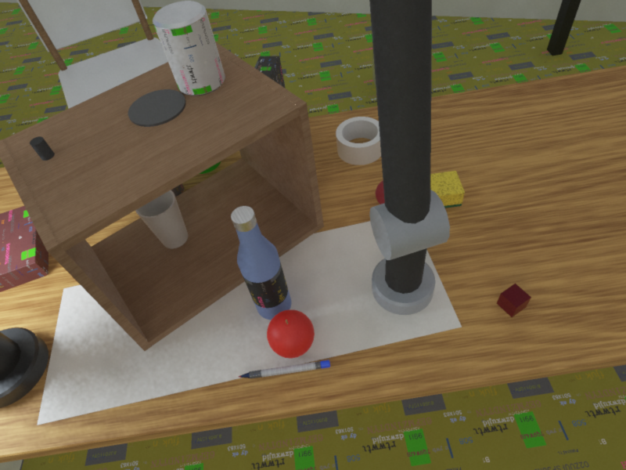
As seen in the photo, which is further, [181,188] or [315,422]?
[315,422]

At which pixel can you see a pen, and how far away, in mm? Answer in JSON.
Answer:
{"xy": [286, 370], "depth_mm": 667}

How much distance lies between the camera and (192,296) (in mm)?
764

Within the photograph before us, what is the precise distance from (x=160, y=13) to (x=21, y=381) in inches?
22.98

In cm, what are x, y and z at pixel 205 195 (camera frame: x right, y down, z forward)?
(-22.2, -8.1, 91.4)

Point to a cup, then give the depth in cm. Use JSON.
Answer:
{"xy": [165, 222], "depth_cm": 76.9}

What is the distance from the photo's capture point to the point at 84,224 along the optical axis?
52.8cm

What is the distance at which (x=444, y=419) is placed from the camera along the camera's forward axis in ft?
4.198

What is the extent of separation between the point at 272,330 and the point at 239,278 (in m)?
0.153

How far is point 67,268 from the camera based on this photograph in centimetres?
53.9

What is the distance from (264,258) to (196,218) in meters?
0.312

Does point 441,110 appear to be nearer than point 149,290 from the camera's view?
No

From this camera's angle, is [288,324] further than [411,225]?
Yes

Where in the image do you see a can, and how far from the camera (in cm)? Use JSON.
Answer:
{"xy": [189, 47], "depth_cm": 60.9}

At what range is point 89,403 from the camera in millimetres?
679

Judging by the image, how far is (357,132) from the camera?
0.985 metres

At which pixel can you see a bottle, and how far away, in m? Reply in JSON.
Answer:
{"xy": [260, 265], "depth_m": 0.620}

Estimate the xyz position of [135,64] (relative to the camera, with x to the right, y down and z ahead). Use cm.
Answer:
(-72.7, -69.8, 182.0)

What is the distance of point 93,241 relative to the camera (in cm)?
88.8

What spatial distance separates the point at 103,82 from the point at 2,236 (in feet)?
3.618

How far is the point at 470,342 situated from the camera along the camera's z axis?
2.213 ft
